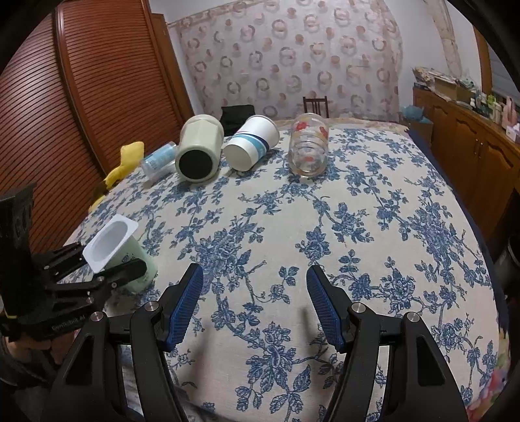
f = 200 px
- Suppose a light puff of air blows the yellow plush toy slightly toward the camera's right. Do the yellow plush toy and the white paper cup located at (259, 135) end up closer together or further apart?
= closer together
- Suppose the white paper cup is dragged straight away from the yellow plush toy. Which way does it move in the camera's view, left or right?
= right
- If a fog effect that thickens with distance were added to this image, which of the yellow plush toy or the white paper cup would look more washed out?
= the yellow plush toy
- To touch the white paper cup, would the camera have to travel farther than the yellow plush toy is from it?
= no
